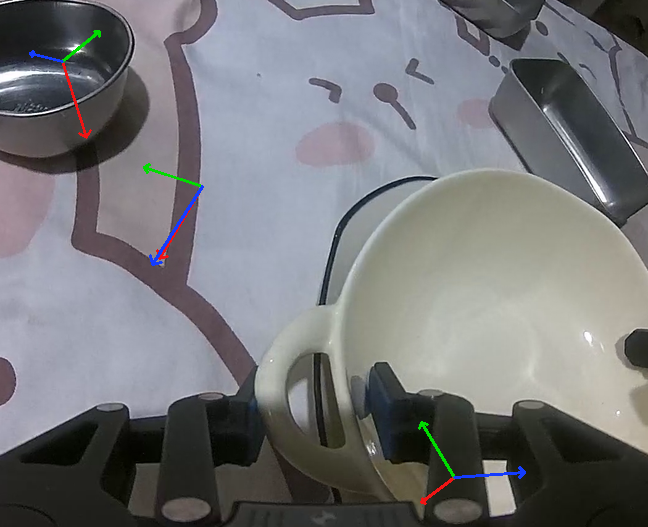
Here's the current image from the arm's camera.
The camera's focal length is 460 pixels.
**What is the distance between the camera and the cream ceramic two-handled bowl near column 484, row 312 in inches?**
8.1 inches

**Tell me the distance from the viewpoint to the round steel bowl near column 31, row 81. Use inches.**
8.0 inches

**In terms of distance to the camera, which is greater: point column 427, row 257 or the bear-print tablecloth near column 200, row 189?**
the bear-print tablecloth near column 200, row 189

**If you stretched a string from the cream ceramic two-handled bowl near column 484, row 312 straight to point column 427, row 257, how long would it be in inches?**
1.7 inches

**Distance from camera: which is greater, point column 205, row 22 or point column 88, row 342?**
point column 205, row 22

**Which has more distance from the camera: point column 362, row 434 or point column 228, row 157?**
point column 228, row 157

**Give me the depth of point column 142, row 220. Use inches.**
7.9 inches

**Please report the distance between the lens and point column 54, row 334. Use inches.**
6.6 inches

